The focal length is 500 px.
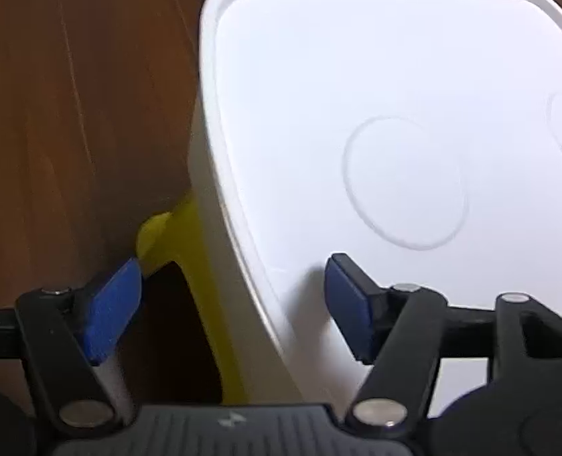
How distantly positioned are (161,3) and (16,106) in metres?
0.239

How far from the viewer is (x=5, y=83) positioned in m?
0.472

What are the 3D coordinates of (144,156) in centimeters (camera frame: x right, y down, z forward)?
(-14.1, -7.3, 49.8)

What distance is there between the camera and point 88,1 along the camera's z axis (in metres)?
0.549

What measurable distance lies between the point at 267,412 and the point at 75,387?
0.029 m

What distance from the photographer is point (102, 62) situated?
523 millimetres

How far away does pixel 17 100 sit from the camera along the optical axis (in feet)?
1.545

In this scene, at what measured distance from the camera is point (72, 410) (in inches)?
2.51

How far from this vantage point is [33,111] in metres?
0.473

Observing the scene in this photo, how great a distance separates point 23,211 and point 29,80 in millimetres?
159

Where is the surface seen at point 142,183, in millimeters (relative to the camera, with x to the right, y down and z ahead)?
(-139, -44, 486)

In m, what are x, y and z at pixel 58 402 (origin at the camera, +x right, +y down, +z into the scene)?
(-0.032, 0.027, 0.065)

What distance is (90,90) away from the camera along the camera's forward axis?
1.655ft

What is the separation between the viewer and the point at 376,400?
0.070 meters

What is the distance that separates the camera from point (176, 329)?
1.450ft
